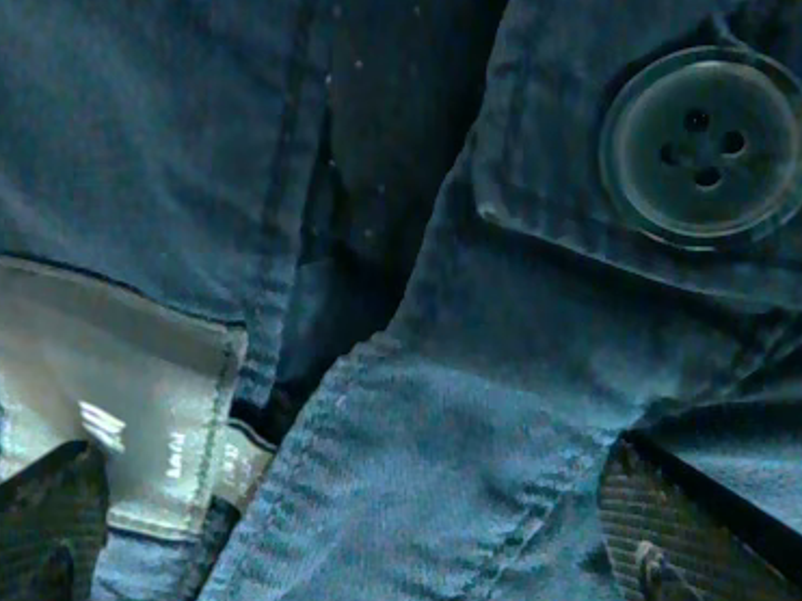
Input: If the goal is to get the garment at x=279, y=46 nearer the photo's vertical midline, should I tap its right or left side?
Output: left
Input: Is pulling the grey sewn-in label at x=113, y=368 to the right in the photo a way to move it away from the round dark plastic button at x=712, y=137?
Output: no
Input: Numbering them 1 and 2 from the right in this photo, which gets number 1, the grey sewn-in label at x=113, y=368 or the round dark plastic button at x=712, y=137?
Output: the round dark plastic button
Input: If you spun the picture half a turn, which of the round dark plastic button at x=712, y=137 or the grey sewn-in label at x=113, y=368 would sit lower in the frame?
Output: the round dark plastic button
